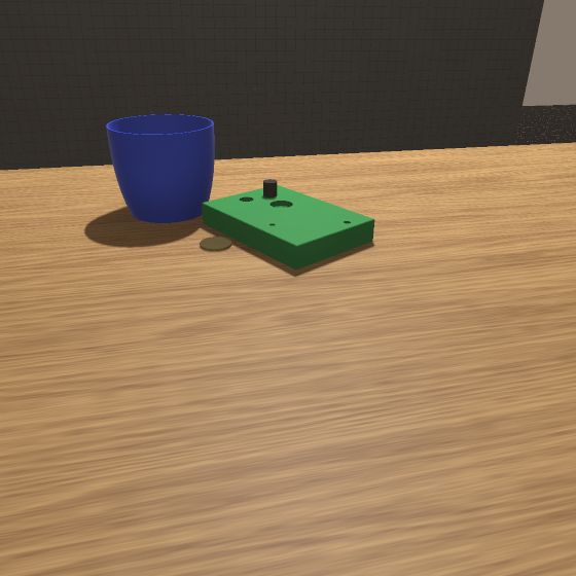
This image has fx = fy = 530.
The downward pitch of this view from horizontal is 28 degrees.
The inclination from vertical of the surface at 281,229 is 90 degrees.
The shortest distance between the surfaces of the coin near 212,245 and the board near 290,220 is 0.5 cm.
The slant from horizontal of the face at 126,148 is 89 degrees.
